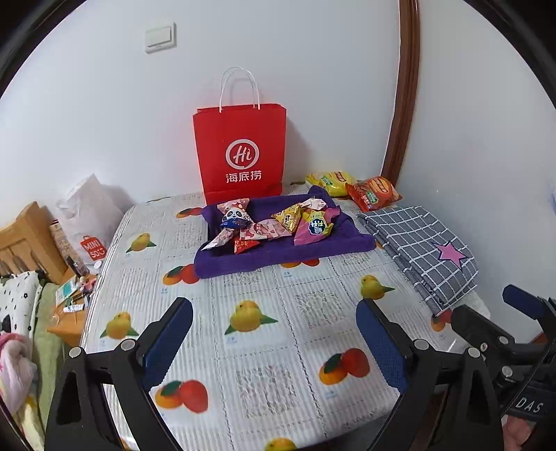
[request] Estimate the true distance between pixel (369, 202) and pixel (408, 261). Tell me briefly.
[reply] Somewhere around 23.5 centimeters.
[request] If I'm looking through this camera, how far away is pixel (180, 253)? Tell me briefly.
[reply] Around 44.7 centimeters.
[request] What's the distance to pixel (322, 117) from the camera position? Answer in a sentence.
[reply] Pixel (322, 117) sits about 59.5 centimeters away.
